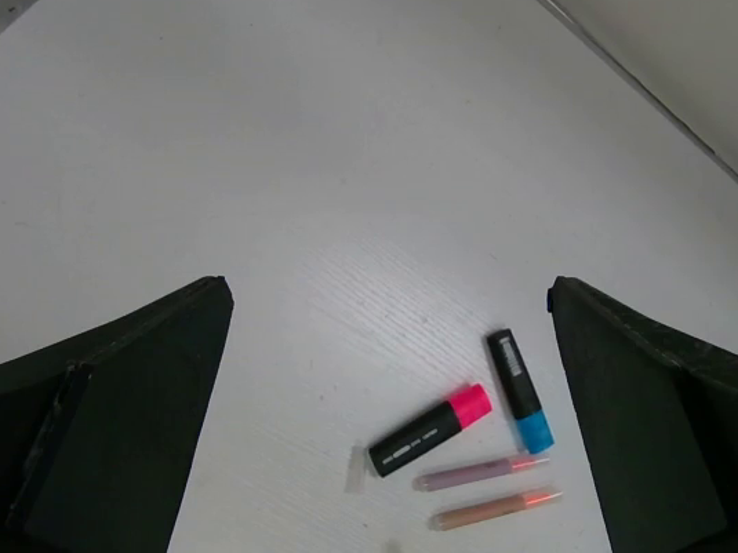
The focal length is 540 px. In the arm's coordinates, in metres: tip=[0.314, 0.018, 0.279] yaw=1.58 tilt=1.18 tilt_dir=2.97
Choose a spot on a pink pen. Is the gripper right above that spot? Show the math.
Pink pen: at (504, 466)
Where the gripper would land: (252, 338)
Error right in the picture ≈ 0.208 m
Error up in the picture ≈ -0.102 m
Picture right, in the arm's axes = (cos(yaw), sin(yaw)) = (cos(1.58), sin(1.58)) = (-0.009, 1.000)
Picture up, in the arm's axes = (-sin(yaw), cos(yaw)) = (-1.000, -0.009)
Move = error right × picture right + error up × picture up = 0.208 × (-0.009, 1.000) + (-0.102) × (-1.000, -0.009) = (0.100, 0.209) m
Goal = tip + move = (0.314, 0.018) + (0.100, 0.209) = (0.414, 0.227) m
Distance to move = √(0.100² + 0.209²) = 0.232 m
Lined up (within 0.02 m)? 0.232 ≥ 0.02, so no
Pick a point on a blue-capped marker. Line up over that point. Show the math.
Blue-capped marker: at (524, 404)
Where the gripper would land: (252, 338)
Error right in the picture ≈ 0.224 m
Error up in the picture ≈ -0.053 m
Picture right, in the arm's axes = (cos(yaw), sin(yaw)) = (cos(1.58), sin(1.58)) = (-0.009, 1.000)
Picture up, in the arm's axes = (-sin(yaw), cos(yaw)) = (-1.000, -0.009)
Move = error right × picture right + error up × picture up = 0.224 × (-0.009, 1.000) + (-0.053) × (-1.000, -0.009) = (0.051, 0.224) m
Goal = tip + move = (0.314, 0.018) + (0.051, 0.224) = (0.365, 0.242) m
Distance to move = √(0.051² + 0.224²) = 0.230 m
Lined up before moving (within 0.02 m)? 0.230 ≥ 0.02, so no
